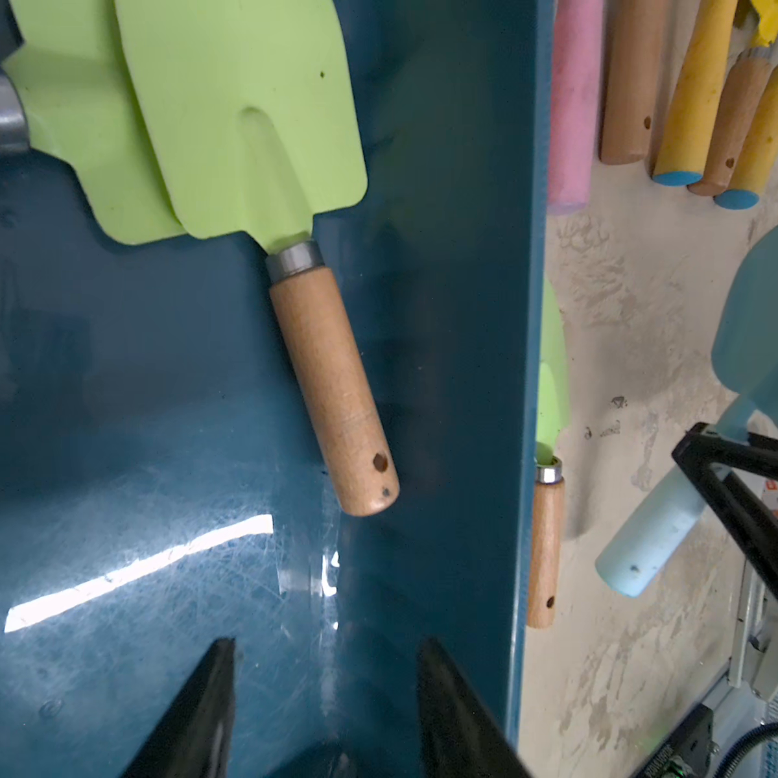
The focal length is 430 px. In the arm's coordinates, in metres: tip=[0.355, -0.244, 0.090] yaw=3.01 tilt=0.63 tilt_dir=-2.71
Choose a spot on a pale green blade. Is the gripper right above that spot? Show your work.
Pale green blade: pixel (238, 69)
Spot straight below the gripper: (232, 505)
Gap right in the picture ≈ 0.003 m
Gap up in the picture ≈ 0.128 m
Picture right, in the arm's axes = (cos(yaw), sin(yaw)) = (cos(3.01), sin(3.01)) = (-0.991, 0.131)
Picture up, in the arm's axes = (-sin(yaw), cos(yaw)) = (-0.131, -0.991)
Move = gap right · picture right + gap up · picture up = 0.003 · (-0.991, 0.131) + 0.128 · (-0.131, -0.991) = (-0.020, -0.126) m
Goal = tip + move = (0.355, -0.244) + (-0.020, -0.126) = (0.335, -0.370) m
Length of the move = √((-0.020)² + (-0.126)²) = 0.128 m
Lined up (within 0.02 m)? 0.128 ≥ 0.02, so no
